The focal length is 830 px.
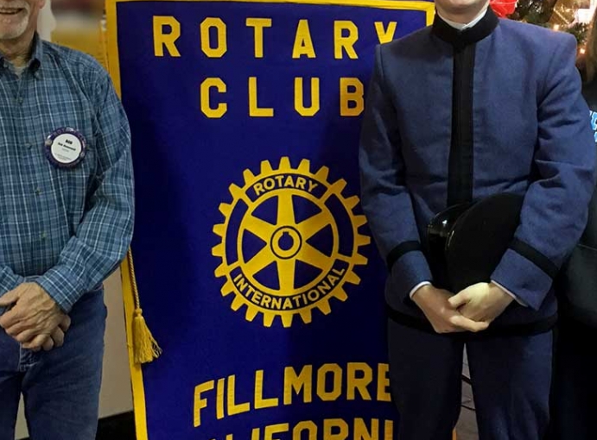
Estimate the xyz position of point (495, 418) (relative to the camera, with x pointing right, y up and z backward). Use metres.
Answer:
(0.43, -0.44, -1.84)

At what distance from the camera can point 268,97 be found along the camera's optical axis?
80.2 inches

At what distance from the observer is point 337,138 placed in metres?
2.10

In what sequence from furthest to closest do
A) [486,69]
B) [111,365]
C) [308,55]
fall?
[111,365], [308,55], [486,69]

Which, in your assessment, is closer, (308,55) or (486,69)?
(486,69)

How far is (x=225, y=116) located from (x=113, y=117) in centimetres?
32

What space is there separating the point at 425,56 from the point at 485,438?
0.87m

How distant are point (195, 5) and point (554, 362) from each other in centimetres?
119

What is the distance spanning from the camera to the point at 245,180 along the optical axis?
205 cm

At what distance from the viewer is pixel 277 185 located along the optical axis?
6.81ft

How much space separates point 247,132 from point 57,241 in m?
0.55

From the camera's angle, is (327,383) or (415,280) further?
(327,383)

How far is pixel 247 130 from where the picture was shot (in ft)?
6.68

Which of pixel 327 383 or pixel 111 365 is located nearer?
pixel 327 383

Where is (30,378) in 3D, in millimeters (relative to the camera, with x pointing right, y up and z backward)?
(-572, -338, -1778)

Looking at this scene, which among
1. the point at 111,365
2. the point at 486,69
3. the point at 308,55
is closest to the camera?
the point at 486,69

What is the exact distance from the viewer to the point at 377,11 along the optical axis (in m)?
2.09

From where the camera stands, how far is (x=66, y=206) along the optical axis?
5.76 ft

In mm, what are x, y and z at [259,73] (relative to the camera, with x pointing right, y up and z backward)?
(-96, 360, -2023)

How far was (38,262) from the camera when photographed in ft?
5.66

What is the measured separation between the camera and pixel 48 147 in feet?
5.61

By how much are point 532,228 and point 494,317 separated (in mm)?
204

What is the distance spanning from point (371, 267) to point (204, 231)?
456mm
